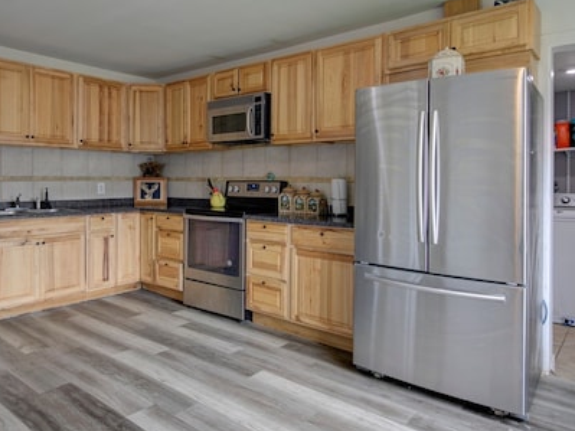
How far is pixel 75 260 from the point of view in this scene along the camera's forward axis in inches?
154

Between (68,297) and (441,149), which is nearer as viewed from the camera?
(441,149)

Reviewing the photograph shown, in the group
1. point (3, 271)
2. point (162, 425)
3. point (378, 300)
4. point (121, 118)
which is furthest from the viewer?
point (121, 118)

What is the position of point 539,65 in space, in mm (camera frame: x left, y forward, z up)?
(-1597, 2873, 969)

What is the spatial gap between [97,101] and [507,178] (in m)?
3.81

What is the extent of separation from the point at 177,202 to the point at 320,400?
3239 mm

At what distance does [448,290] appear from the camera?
2.47 meters

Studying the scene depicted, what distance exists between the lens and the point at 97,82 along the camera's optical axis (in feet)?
13.9

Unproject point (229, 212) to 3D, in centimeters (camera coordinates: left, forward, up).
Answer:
(54, 383, 3)

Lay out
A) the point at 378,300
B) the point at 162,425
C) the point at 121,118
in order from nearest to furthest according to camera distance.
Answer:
1. the point at 162,425
2. the point at 378,300
3. the point at 121,118

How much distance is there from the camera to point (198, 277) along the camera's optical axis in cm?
399

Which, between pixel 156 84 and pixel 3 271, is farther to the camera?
pixel 156 84

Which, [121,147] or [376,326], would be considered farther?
[121,147]

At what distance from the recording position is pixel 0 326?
3.31 metres

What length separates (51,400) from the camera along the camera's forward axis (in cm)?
227

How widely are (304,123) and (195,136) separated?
137 centimetres

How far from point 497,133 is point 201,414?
212 cm

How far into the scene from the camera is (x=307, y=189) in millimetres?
3961

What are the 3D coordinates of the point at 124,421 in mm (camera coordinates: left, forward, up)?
(830, 2133, -1038)

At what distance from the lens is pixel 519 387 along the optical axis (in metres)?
2.34

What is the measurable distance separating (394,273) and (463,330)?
0.46 metres

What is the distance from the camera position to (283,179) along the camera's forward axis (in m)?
4.16

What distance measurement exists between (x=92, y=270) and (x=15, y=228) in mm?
871
